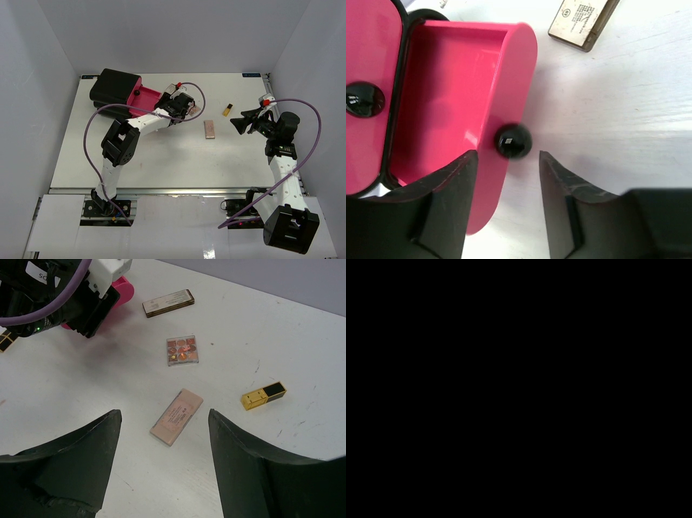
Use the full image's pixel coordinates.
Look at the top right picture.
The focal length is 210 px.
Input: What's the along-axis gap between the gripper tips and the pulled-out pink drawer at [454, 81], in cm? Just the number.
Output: 10.2
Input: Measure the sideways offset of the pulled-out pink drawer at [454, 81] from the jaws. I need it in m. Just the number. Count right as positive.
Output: -0.059
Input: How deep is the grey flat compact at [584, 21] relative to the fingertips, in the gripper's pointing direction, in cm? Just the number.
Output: 13.2
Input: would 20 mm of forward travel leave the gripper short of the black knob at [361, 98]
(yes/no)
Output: yes
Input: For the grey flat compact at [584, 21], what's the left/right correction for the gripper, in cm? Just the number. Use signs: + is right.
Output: +7.2
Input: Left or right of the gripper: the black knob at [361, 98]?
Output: left
